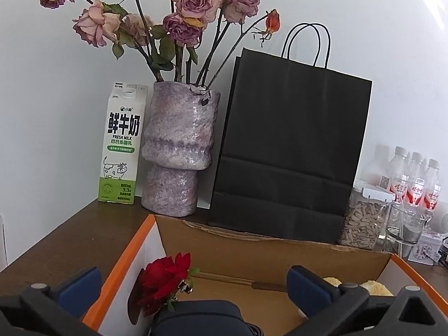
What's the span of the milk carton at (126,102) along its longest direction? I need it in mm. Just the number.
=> 235
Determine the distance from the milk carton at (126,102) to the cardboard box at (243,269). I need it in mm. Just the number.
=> 366
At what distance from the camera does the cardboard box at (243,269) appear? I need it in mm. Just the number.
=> 347
